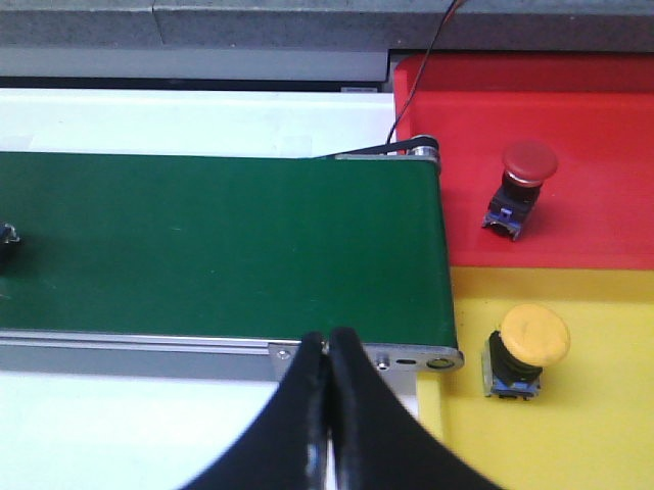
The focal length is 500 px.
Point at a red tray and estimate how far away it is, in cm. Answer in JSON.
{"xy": [587, 104], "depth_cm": 50.8}
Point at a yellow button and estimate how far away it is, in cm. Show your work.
Pixel: (534, 334)
Edge pixels: (514, 356), (556, 314)
Apparent size = √((556 − 514)² + (356 − 314)²) = 59 px
Physical size ≈ 3.6 cm
Depth = focal length × physical size / apparent size = 500 × 3.6 / 59 = 30.5 cm
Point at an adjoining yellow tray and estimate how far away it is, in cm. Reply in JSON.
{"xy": [585, 434], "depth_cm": 32.4}
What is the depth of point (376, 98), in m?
0.53
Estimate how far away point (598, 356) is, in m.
0.35
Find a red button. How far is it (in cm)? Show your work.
Pixel: (529, 158)
Edge pixels: (503, 160), (557, 160)
Apparent size = 557 − 503 = 54 px
Physical size ≈ 3.7 cm
Depth = focal length × physical size / apparent size = 500 × 3.7 / 54 = 34.3 cm
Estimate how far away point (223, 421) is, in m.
0.34
